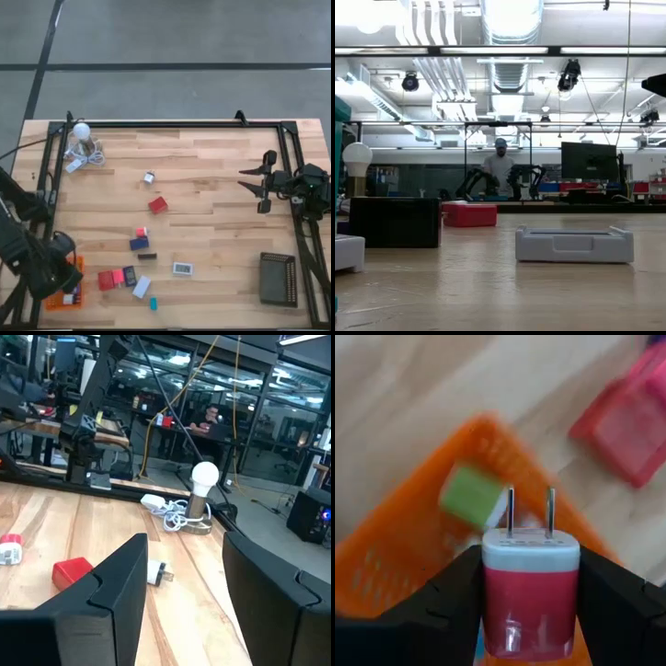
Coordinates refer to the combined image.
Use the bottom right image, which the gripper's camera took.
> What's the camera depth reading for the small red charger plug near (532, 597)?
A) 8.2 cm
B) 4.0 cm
A
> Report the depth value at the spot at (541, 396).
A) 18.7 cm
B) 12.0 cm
A
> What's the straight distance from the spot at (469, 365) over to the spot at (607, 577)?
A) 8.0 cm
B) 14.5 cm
B
